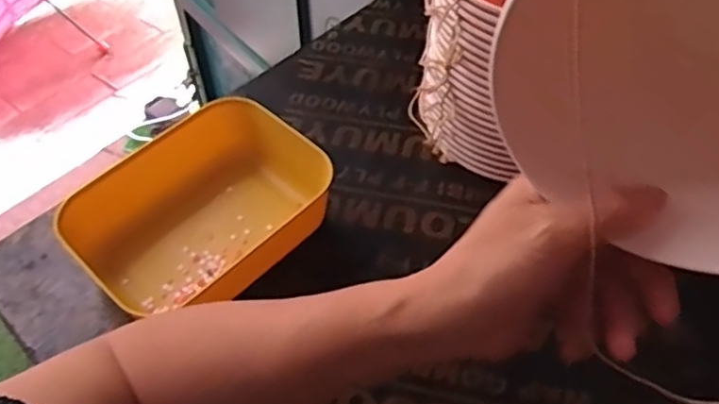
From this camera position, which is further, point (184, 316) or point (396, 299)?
point (184, 316)

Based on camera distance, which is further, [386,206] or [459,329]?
[386,206]

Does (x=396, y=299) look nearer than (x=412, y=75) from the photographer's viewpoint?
Yes

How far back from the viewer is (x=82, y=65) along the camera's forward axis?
2456 mm

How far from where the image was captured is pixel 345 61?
66.1cm

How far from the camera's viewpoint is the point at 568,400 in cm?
44.3

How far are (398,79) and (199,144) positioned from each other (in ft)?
0.707

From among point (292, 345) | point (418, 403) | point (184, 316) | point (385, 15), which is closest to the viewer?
point (292, 345)

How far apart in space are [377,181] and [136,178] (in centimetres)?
20.2

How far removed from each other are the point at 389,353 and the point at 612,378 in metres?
0.214

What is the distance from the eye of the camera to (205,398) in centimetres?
34.1

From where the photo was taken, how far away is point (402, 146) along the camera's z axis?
586mm

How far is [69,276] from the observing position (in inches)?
19.92

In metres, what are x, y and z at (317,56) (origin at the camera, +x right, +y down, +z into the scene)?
(-0.044, -0.150, 0.668)

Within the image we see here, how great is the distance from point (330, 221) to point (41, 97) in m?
2.227

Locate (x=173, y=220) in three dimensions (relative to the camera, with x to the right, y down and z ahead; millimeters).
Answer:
(-158, 16, 536)

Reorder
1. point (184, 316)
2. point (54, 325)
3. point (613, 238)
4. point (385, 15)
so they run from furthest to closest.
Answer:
point (385, 15)
point (54, 325)
point (184, 316)
point (613, 238)

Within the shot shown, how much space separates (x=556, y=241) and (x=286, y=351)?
146mm

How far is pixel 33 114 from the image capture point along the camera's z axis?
234.7 cm

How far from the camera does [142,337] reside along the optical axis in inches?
14.39

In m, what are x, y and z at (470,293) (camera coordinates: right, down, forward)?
(0.050, 0.042, 0.293)

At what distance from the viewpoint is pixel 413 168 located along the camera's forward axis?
0.570 m

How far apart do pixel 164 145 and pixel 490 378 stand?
1.015 feet
